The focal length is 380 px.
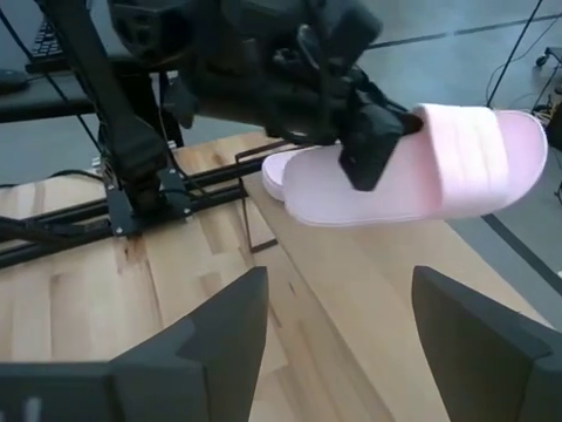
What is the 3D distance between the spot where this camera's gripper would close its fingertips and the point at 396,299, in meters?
0.312

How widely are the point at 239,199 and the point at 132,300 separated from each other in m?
0.247

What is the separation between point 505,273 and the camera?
5.207 ft

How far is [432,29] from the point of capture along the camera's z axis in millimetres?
3398

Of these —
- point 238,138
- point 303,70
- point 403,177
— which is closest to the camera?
point 303,70

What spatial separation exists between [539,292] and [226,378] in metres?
1.855

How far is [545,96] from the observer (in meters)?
2.456

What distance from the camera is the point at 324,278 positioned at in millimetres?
410

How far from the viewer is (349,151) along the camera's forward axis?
0.918 feet

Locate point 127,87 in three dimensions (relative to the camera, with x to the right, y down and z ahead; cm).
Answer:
(-31.9, -25.8, 81.1)

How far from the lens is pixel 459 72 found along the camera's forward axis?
283.3 centimetres

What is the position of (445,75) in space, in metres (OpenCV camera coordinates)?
(1.264, -1.037, 2.804)

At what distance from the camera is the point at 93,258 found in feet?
2.009

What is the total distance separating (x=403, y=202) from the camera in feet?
1.023

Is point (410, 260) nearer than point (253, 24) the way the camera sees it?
No

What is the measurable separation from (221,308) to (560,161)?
8.641ft

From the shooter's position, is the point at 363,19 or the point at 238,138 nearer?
the point at 363,19

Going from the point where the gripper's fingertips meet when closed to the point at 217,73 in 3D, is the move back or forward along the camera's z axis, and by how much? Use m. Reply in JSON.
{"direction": "forward", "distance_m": 0.154}

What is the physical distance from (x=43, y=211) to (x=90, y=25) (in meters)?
0.364

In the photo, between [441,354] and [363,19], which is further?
[363,19]

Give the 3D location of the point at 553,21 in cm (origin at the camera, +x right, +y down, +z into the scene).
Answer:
(250.1, -173.7, 326.8)

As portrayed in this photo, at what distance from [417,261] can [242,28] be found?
1.035ft

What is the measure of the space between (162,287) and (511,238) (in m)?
1.721

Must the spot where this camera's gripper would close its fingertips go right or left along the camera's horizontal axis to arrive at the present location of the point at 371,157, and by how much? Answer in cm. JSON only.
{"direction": "right", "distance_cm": 4.5}

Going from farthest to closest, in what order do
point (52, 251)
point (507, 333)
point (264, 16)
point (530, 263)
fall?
point (530, 263), point (52, 251), point (264, 16), point (507, 333)

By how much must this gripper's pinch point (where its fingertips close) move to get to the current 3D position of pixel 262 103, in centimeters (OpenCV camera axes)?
(-3.1, -9.8, 17.2)

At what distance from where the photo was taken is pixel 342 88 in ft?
0.942
